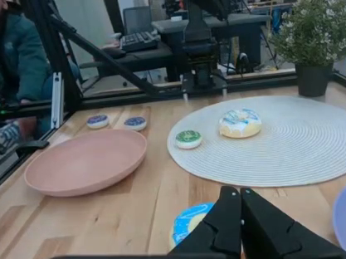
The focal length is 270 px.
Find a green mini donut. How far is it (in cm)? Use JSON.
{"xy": [188, 138], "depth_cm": 49.8}
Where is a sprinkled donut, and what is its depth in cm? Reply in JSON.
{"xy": [239, 124], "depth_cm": 50.6}
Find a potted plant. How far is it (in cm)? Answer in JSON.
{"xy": [318, 37], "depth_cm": 56.5}
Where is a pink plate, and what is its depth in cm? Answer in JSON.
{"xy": [85, 160], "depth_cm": 48.2}
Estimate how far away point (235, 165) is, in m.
0.424
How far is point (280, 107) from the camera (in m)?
0.615
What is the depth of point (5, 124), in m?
0.754
